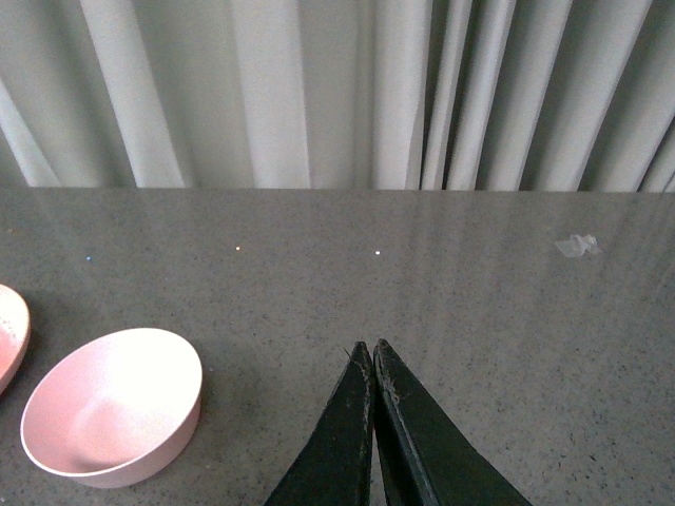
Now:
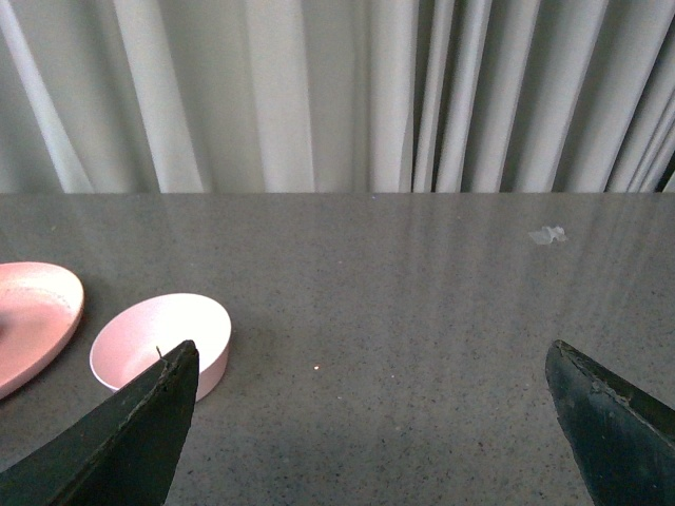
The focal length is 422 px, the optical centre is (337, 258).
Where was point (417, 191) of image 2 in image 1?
[426, 188]
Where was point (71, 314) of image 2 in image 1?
[15, 347]
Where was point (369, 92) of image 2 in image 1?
[374, 75]
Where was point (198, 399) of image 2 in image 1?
[161, 468]
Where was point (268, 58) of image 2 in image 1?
[256, 34]
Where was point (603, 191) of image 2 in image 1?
[637, 190]
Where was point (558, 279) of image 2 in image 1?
[593, 303]
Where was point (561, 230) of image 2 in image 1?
[593, 239]
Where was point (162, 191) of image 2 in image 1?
[138, 185]
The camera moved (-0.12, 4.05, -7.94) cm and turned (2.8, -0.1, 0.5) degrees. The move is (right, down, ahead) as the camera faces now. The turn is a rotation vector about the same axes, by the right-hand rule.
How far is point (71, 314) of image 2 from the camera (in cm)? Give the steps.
Match in image 1: (15, 347)
Lens distortion: small
Without the rotation = (15, 347) rotated by (-2.8, 0.1, -0.5) degrees = (13, 371)
Disparity in x = 13 - 71 = -58 px
Pixels from centre = 13 - 337 = -324 px
Depth = (focal length · move right - pixels from centre · move ahead) / disparity = (422 · (-0.12) - (-324) · (-7.94)) / (-58) = (-50.64 - 2572.56) / (-58) = -2623.2 / (-58) = 45.2 cm
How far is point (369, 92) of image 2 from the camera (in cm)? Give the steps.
Match in image 1: (374, 75)
Lens distortion: small
Without the rotation = (374, 75) rotated by (-2.8, 0.1, -0.5) degrees = (373, 99)
Disparity in y = 99 - 92 = 7 px, too small to triangulate
Depth ≈ 65.5 cm
